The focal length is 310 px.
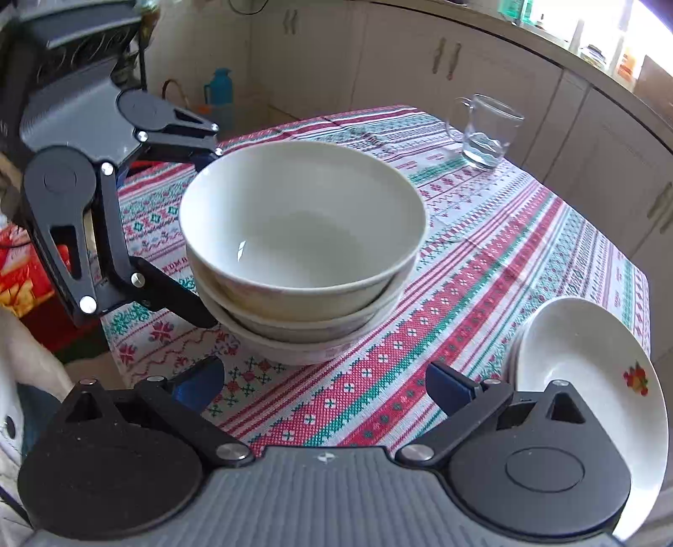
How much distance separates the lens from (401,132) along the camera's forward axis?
0.429m

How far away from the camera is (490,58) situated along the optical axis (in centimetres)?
66.7

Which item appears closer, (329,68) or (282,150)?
(282,150)

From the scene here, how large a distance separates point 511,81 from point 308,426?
103.6 centimetres

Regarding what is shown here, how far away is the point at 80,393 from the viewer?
0.067 meters

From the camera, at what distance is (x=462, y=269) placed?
24.9 centimetres

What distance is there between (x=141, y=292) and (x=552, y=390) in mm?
167

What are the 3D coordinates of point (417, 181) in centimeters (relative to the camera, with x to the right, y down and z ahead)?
(10.7, -12.5, 33.7)

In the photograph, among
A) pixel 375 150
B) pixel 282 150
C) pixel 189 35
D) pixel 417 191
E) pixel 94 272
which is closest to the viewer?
pixel 94 272

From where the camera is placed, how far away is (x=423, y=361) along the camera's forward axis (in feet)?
0.621

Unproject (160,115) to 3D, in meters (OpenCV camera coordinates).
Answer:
(-0.109, -0.115, 0.163)

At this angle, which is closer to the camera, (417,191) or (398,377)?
(417,191)

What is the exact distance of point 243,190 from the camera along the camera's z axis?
0.526ft

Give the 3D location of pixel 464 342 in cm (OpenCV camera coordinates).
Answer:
(9.7, 3.7, 20.2)

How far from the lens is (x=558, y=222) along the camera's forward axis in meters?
0.344

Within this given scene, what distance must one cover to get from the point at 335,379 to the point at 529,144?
3.204 feet

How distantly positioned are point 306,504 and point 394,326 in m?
0.171

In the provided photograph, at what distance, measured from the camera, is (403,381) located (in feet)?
0.589

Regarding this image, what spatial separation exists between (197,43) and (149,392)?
1.826m

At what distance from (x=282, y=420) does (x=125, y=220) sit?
22.6cm

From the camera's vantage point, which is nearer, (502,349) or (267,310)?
(267,310)

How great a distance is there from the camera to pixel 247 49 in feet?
4.505

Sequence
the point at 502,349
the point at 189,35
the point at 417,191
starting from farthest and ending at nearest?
the point at 189,35
the point at 502,349
the point at 417,191
